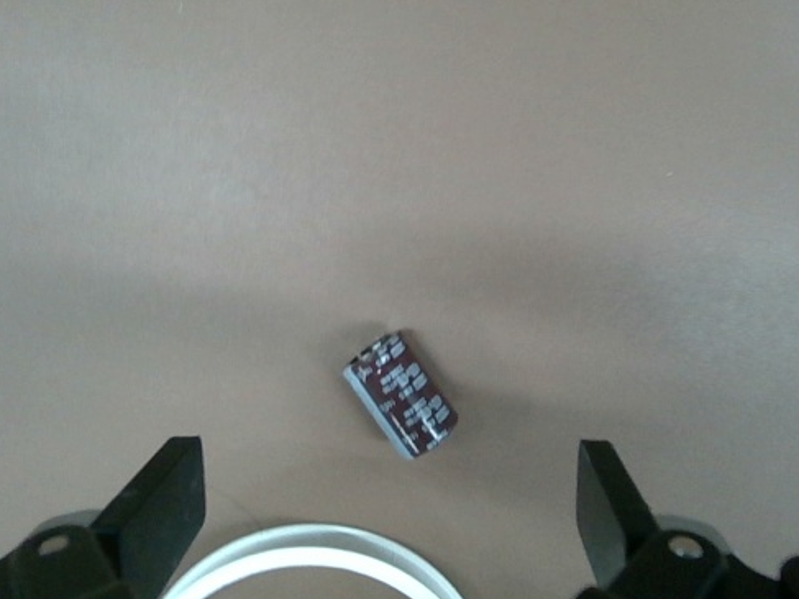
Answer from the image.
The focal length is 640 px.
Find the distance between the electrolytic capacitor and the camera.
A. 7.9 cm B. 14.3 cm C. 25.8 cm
C
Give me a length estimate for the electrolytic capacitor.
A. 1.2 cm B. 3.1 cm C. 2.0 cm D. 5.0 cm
D
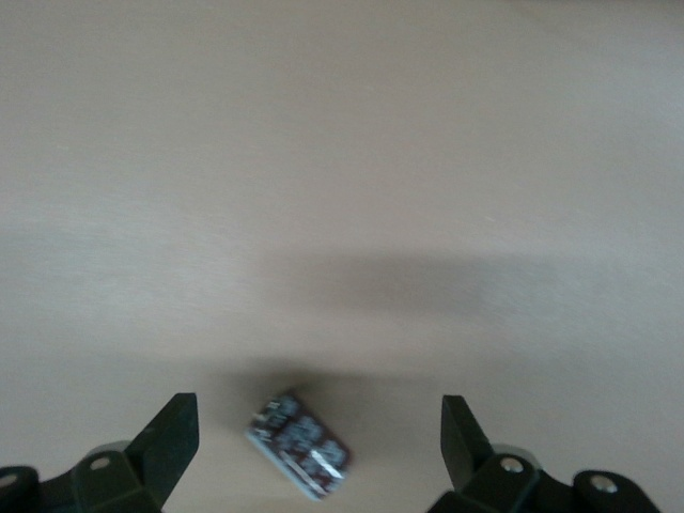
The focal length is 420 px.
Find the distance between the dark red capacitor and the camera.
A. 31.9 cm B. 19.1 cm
B
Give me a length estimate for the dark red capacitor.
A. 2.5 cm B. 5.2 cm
B
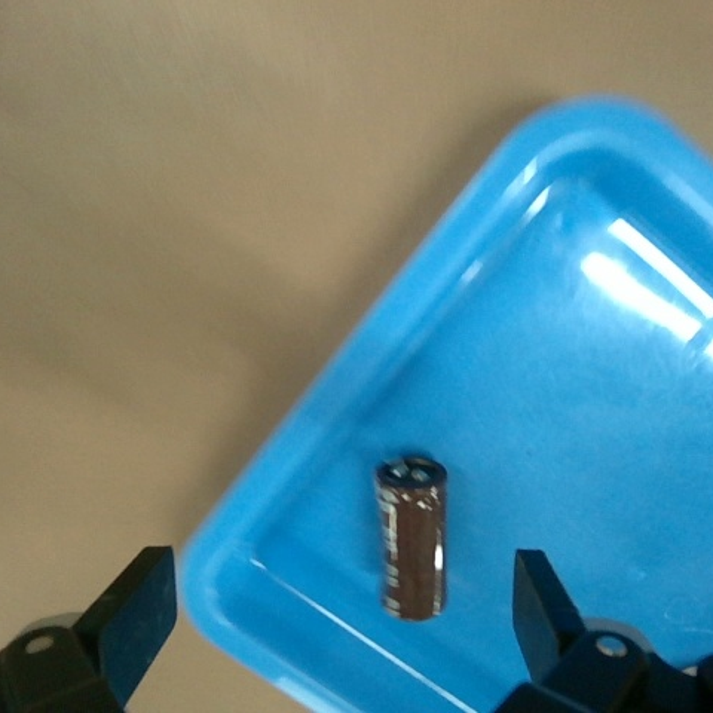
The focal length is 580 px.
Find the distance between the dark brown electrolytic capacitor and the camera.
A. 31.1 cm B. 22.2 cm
B
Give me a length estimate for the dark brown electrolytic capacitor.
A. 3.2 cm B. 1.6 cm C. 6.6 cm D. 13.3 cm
C
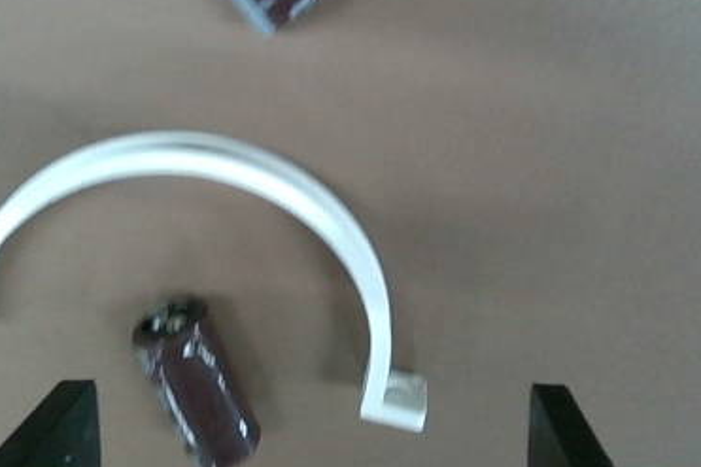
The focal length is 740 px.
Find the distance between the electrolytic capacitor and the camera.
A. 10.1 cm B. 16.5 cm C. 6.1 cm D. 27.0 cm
D
